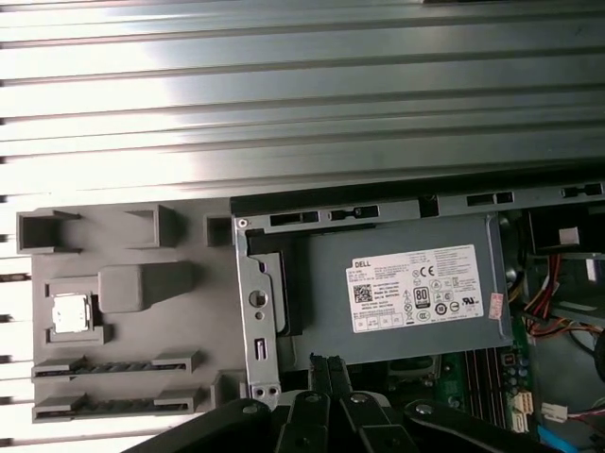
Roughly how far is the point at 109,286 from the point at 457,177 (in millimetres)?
216

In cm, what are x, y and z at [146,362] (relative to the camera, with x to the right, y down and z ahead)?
(-15.1, 12.6, 35.7)

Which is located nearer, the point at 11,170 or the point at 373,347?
the point at 373,347

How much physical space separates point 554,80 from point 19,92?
55.8cm

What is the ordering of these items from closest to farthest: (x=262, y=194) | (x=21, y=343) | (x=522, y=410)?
(x=262, y=194)
(x=522, y=410)
(x=21, y=343)

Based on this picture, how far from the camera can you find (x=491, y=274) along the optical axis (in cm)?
21.8

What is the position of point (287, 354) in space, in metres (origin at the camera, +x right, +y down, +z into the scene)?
(-0.008, 0.070, 0.213)

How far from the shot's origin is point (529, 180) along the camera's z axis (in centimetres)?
21.2

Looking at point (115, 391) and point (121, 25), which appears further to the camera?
point (121, 25)

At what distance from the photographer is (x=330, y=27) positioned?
1.276 feet

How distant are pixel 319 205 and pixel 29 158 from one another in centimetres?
33.9

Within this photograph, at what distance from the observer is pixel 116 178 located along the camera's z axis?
37.7 centimetres

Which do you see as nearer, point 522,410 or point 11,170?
point 522,410

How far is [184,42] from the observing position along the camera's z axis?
38.5cm

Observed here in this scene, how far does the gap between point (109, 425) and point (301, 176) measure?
0.310 metres

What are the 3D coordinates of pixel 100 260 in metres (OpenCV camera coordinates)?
(-0.198, 0.029, 0.365)

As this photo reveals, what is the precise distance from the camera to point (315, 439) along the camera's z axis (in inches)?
3.40

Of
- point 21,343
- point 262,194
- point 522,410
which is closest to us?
point 262,194

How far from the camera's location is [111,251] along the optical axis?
0.365 m

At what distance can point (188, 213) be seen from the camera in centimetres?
36.9

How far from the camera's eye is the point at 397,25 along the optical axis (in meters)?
0.391

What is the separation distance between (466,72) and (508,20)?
2.94 inches

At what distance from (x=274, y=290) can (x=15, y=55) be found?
0.396m
